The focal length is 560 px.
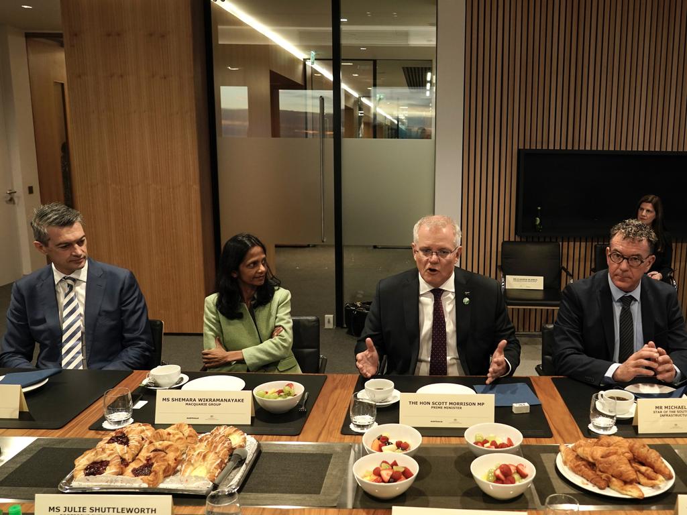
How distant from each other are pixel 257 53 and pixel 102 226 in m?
2.25

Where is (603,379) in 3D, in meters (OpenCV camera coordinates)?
(1.03, 0.48, 2.23)

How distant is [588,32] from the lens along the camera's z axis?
511cm

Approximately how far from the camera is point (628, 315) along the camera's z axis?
261cm

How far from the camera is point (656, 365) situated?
212 cm

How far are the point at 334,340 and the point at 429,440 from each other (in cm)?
372

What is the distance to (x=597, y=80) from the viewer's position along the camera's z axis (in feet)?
17.0

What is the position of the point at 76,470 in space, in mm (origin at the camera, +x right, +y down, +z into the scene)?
(-741, 591, 1553)

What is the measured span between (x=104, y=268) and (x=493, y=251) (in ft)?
12.4

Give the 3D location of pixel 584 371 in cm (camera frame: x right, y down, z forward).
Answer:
(99, 47, 231)

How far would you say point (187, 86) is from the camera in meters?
5.07

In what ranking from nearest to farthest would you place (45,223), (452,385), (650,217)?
(452,385) → (45,223) → (650,217)

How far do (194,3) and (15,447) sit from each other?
172 inches

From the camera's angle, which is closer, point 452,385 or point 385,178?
point 452,385

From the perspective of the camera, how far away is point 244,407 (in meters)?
1.93

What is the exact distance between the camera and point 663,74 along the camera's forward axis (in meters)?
5.17

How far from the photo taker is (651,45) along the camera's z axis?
16.8 ft

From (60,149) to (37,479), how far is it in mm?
7735

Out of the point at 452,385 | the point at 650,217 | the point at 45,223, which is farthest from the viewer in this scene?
the point at 650,217

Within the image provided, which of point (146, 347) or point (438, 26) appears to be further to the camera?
point (438, 26)

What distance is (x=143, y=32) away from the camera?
5.00m

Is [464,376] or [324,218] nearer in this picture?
[464,376]

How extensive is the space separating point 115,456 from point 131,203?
13.6ft
